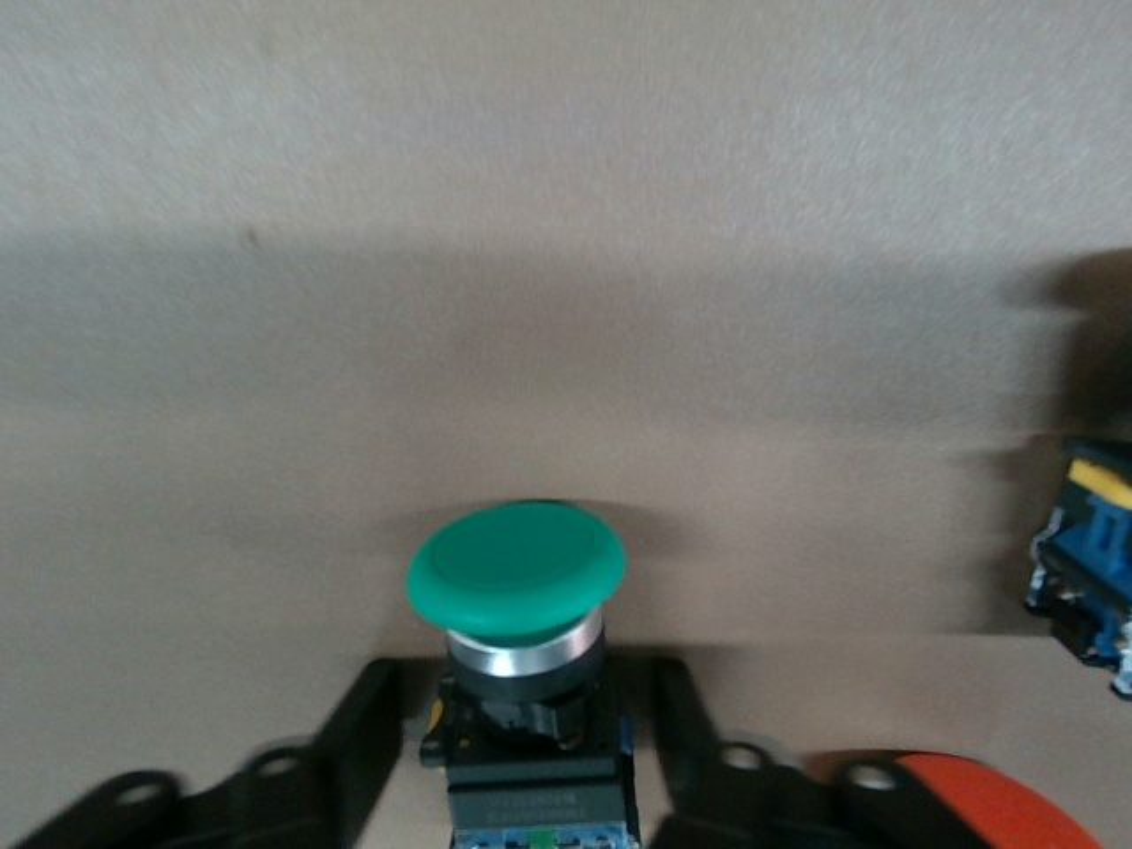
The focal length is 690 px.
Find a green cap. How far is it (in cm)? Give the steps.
Pixel: (517, 570)
Edge pixels: (409, 572), (623, 572)
Size in pixels = 623 - 409 = 214 px
True size ≈ 3.6 cm
Depth = focal length · true size / size in pixels = 690 · 3.6 / 214 = 11.6 cm
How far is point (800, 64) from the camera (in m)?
0.115
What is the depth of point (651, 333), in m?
0.128
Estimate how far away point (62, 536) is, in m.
0.140
